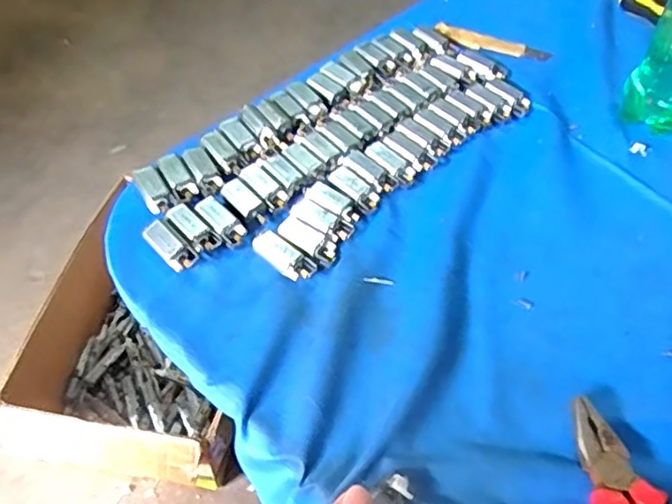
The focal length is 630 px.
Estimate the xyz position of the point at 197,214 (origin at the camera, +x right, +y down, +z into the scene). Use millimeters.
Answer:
(-101, -27, 457)

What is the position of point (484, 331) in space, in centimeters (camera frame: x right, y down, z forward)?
(10.0, 5.3, 42.2)

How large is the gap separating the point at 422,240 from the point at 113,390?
73.5cm

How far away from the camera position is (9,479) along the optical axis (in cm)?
97.4

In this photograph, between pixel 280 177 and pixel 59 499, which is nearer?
pixel 280 177

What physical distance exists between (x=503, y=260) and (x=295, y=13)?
1.405 metres

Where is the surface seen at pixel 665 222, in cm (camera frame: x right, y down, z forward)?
(25.6, -2.3, 48.7)

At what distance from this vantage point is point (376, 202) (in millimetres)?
480

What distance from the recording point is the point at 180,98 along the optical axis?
5.035 feet

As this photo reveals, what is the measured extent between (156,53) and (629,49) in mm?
1245

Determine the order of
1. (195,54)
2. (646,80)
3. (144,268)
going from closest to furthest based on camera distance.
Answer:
(144,268) < (646,80) < (195,54)

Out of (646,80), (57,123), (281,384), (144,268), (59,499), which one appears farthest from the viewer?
(57,123)

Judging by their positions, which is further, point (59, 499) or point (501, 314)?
point (59, 499)

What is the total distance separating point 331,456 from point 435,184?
0.230m

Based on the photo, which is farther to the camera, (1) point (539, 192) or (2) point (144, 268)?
(1) point (539, 192)

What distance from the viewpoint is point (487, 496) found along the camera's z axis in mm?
362

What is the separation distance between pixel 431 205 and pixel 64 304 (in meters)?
0.677

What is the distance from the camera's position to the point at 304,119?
527mm

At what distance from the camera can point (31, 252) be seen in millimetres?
1234

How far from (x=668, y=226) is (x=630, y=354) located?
0.405 ft

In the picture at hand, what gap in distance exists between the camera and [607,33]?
2.077 ft

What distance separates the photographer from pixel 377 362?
0.406 meters

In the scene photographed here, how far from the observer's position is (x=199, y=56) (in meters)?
1.592
